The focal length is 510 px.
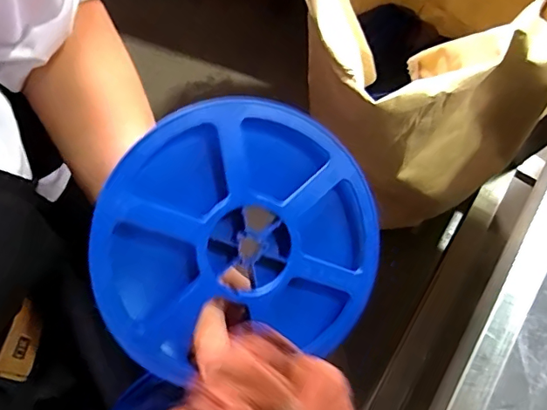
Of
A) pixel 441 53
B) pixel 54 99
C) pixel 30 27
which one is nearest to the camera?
pixel 30 27

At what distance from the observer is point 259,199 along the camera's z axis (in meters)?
0.31

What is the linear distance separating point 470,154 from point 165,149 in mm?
441

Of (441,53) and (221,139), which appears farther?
(441,53)

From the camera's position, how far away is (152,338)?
28.9 cm

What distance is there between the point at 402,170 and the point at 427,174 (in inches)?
2.02

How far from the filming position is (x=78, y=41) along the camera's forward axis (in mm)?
348

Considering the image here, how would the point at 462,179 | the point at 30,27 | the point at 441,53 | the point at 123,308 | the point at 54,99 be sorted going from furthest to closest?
the point at 462,179 > the point at 441,53 > the point at 54,99 > the point at 30,27 > the point at 123,308

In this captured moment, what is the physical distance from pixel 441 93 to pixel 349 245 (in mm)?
182

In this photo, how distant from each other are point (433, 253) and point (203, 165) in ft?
2.15

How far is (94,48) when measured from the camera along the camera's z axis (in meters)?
0.36

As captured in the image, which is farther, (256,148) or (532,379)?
(532,379)

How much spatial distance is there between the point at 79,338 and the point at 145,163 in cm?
15.6

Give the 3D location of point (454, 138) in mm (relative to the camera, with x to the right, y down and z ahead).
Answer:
(198, -73, 542)

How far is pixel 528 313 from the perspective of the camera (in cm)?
38.1

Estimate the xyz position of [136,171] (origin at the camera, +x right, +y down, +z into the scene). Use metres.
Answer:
(-0.076, -0.019, 0.285)

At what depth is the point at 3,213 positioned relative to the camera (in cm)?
27.7

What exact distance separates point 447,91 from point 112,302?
316 millimetres

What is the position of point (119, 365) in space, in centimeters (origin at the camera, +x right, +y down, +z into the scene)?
(-11.2, 11.7, 37.4)

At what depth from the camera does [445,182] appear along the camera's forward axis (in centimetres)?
60.8

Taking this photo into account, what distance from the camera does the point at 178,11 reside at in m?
1.03

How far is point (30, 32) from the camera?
1.038ft

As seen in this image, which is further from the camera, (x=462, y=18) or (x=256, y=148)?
(x=462, y=18)
